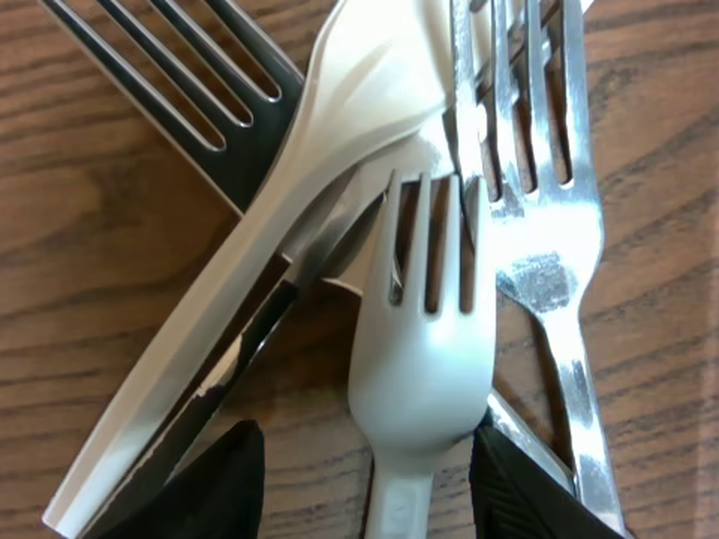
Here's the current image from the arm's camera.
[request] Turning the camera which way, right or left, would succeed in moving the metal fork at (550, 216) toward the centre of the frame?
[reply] right
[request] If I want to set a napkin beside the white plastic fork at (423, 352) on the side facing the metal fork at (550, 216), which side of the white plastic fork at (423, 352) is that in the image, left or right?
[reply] right
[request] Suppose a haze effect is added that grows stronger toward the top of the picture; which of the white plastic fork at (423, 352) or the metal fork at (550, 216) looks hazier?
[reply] the metal fork
